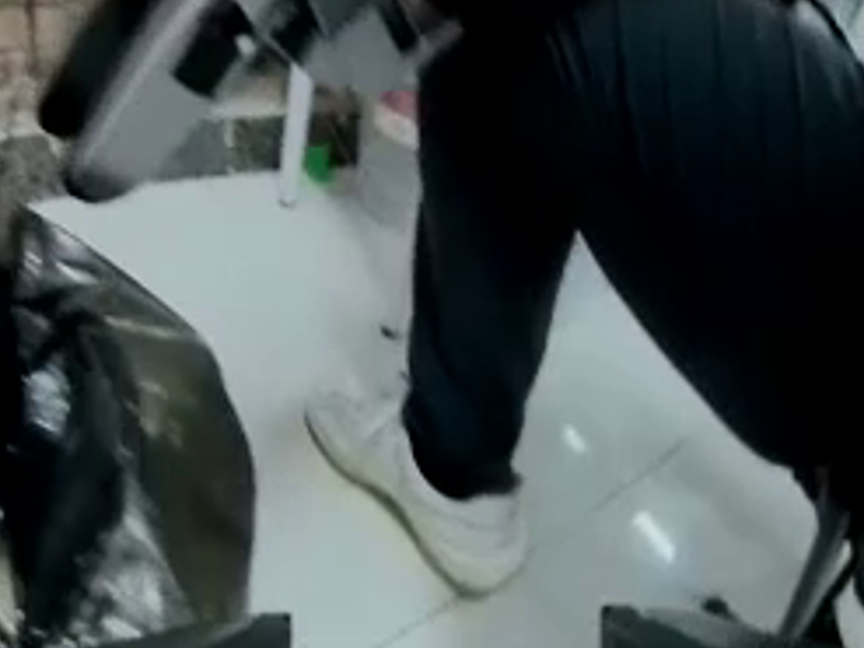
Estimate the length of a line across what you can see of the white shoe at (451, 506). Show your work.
Real size ≈ 24.1 cm
Edge pixels: (339, 394), (517, 572)
Size in pixels = √((517 - 339)² + (572 - 394)²) = 252 px
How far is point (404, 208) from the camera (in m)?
0.851
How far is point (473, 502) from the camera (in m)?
0.425
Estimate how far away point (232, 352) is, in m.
0.610
